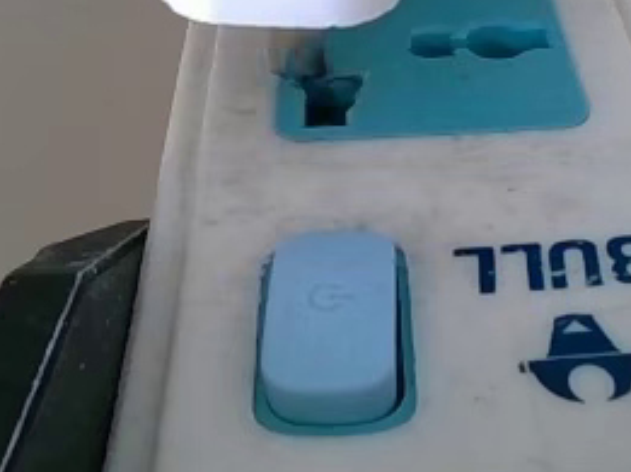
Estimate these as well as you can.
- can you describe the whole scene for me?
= a pale, scuffed board has a light blue rounded block sitting in a teal-lined recess, with dark blue printing beside it that looks upside down. farther back there's a teal panel with shaped cutouts, partly hidden by something white at the top. a dark object sits off to the left against a plain brownish-grey background.
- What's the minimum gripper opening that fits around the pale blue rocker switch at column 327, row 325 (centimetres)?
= 1.1
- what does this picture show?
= a close view of a worn whitish board with teal cutouts, a light blue block set into one of them, and dark blue printed markings.
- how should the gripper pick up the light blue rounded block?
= grip it gently by its two long sides and lift it straight up out of the recess.
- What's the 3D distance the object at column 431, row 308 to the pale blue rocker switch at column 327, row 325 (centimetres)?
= 1.0
